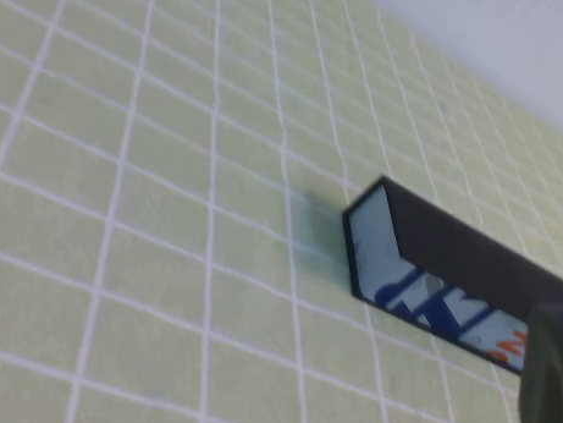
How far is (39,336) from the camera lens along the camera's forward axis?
0.266 m

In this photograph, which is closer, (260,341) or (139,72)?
(260,341)

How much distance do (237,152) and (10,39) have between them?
131 mm

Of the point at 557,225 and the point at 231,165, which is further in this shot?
the point at 557,225

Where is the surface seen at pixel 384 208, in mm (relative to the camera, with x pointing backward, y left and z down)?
(-403, -56, -2)

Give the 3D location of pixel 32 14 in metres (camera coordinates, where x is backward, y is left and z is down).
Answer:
(-0.392, 0.130, -0.103)

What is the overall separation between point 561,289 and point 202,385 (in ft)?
0.867

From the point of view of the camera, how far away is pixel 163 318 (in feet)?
1.004

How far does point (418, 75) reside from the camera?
0.719 meters

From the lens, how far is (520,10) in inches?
31.12

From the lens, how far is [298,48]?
1.903 ft

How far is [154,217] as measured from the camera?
344mm

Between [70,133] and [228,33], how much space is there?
0.208 m

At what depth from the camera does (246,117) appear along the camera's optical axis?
45.6cm

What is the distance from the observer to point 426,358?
0.396 m

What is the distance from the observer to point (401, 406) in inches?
14.05

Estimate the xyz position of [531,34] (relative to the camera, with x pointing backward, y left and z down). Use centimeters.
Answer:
(-81.0, -27.7, -19.6)

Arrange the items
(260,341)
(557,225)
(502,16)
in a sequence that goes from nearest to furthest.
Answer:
(260,341)
(557,225)
(502,16)

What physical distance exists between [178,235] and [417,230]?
0.431ft

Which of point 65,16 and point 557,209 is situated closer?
point 65,16

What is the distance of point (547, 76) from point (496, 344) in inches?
20.78

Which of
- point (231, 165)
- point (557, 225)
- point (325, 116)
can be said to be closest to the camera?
point (231, 165)
